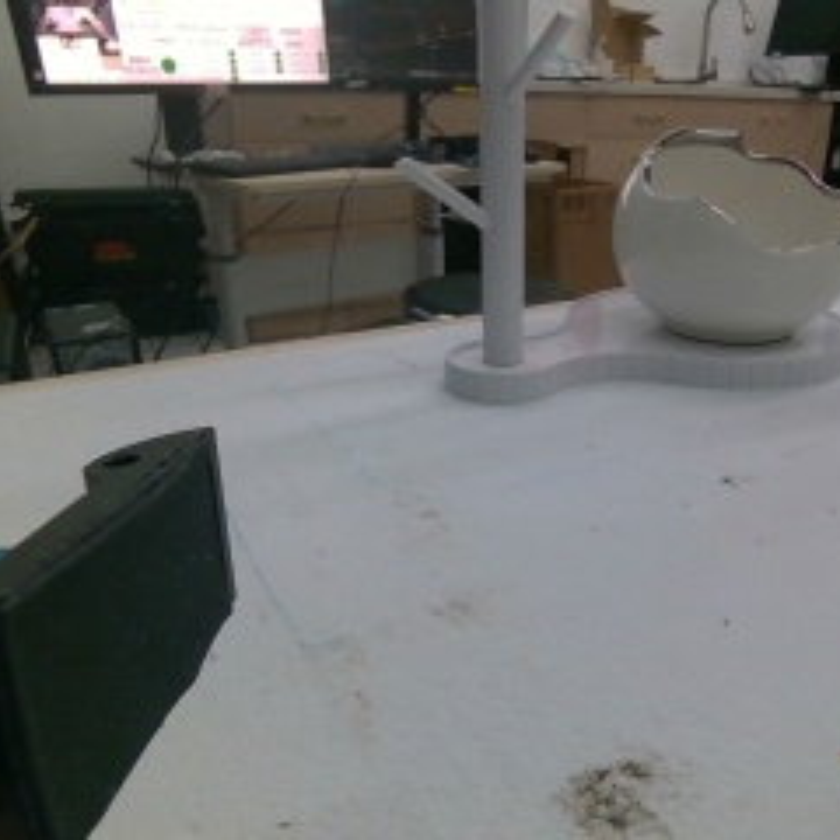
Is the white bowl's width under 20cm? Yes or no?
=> Yes.
